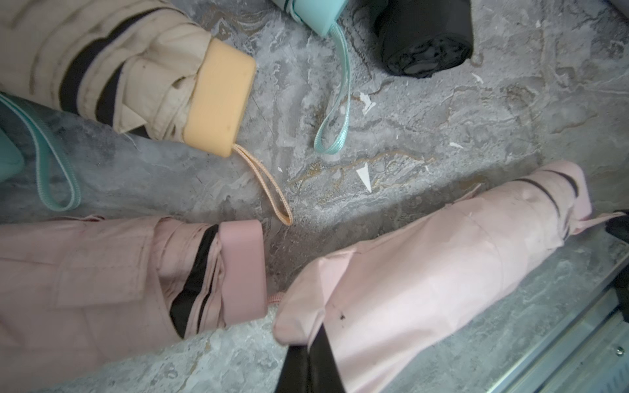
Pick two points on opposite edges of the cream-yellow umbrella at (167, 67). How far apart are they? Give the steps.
Actual size ≈ 5.5 cm
Endpoints: (137, 132), (190, 19)
Apparent size = sqrt((190 - 137)^2 + (132 - 19)^2) = 125 px
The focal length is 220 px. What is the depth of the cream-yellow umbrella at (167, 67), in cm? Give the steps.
Distance from the camera = focal length * actual size / apparent size = 220 * 5.5 / 125 = 9.7 cm
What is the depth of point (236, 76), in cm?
10.9
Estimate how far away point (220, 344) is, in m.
0.141
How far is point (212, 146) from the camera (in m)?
0.113
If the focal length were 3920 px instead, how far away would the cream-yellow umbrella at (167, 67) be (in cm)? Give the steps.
Distance from the camera = focal length * actual size / apparent size = 3920 * 5.5 / 125 = 172.5 cm
